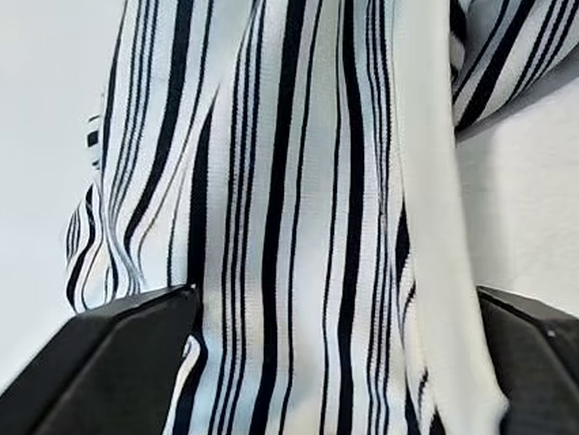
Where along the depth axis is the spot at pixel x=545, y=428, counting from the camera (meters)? About 0.056 meters from the camera.
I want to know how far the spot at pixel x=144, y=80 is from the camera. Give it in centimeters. It's about 13.0 centimeters away.
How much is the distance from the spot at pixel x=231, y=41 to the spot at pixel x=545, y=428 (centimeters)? approx 11.4 centimeters
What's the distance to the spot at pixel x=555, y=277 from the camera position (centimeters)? Around 9.4 centimeters.
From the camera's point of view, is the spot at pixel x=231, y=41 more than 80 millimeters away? Yep
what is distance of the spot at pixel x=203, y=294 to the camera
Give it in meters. The spot at pixel x=203, y=294 sits about 0.106 meters away.
